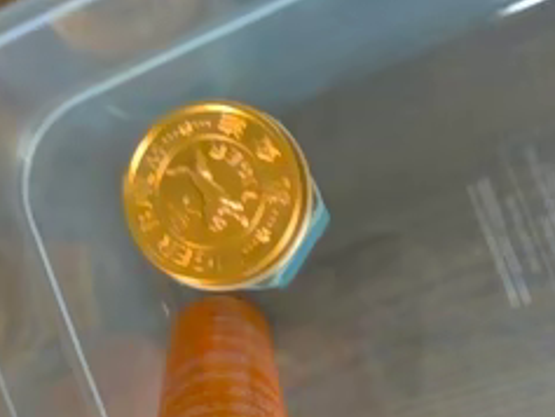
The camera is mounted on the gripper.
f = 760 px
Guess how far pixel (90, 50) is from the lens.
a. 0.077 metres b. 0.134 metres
b
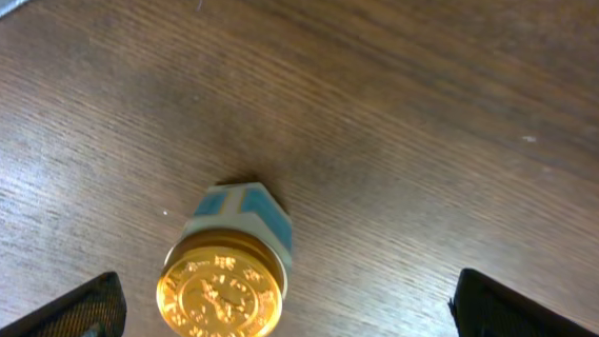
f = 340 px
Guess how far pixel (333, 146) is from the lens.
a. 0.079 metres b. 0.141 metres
b
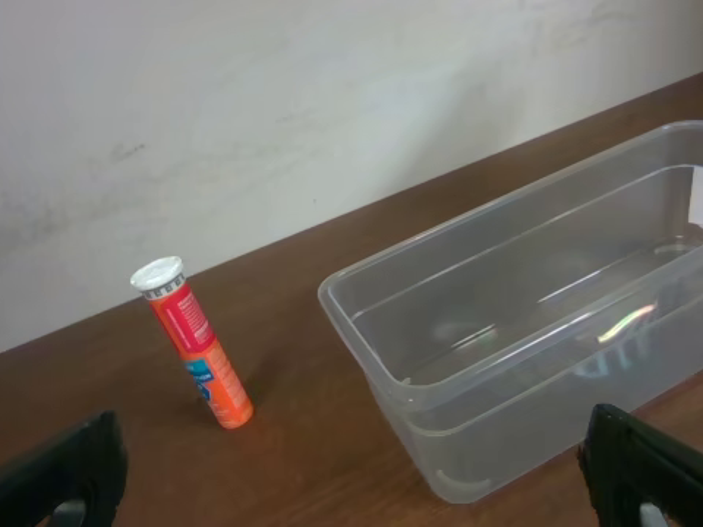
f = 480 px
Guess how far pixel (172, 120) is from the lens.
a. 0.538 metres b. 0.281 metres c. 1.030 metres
a
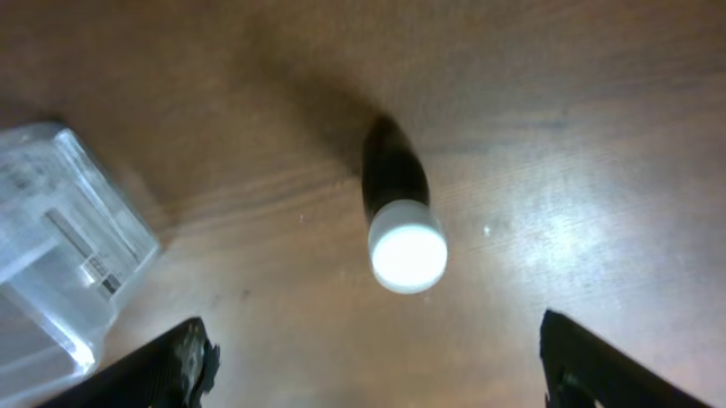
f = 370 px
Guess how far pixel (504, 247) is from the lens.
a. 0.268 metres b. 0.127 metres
a
